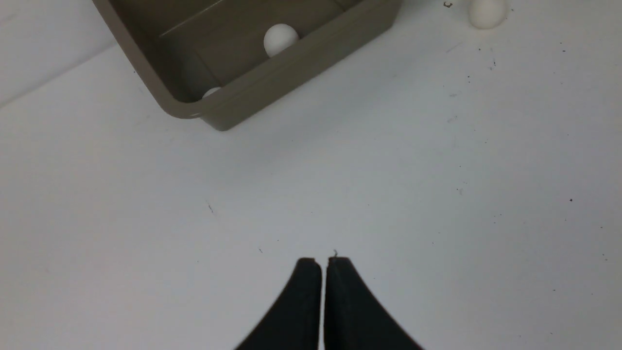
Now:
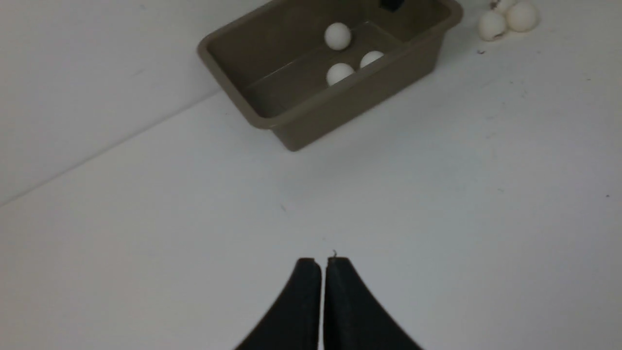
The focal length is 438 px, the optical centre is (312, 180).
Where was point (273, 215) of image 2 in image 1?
[200, 217]
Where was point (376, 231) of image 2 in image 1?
[324, 239]
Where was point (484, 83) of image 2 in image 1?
[449, 48]
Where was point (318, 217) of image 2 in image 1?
[255, 220]
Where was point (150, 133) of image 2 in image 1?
[35, 97]
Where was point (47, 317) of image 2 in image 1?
out of view
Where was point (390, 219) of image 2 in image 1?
[341, 225]
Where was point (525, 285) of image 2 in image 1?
[488, 308]
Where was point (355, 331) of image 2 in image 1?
on the gripper
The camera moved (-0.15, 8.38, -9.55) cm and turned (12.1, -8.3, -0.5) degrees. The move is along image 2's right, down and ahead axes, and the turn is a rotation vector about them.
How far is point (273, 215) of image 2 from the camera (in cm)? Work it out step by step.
Same point in image 1: (200, 217)
Lens distortion: small
With the camera's turn undone = (200, 217) rotated by (-12.1, 8.3, 0.5) degrees = (262, 310)
Parallax in y = 310 − 215 = 95 px
Pixels from centre = 310 − 180 = 130 px
Depth = (focal length × move down − pixels from centre × move ahead) ÷ parallax = (438 × 8.38 − 130 × (-9.55)) ÷ 95 = (3670.44 − (-1241.5)) ÷ 95 = 4911.94 ÷ 95 = 51.7 cm
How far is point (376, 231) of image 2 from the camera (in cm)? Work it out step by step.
Same point in image 1: (324, 239)
Lens distortion: small
With the camera's turn undone = (324, 239) rotated by (-12.1, 8.3, 0.5) degrees = (390, 340)
Parallax in y = 340 − 231 = 109 px
Pixels from centre = 340 − 180 = 160 px
Depth = (focal length × move down − pixels from centre × move ahead) ÷ parallax = (438 × 8.38 − 160 × (-9.55)) ÷ 109 = (3670.44 − (-1528)) ÷ 109 = 5198.44 ÷ 109 = 47.7 cm
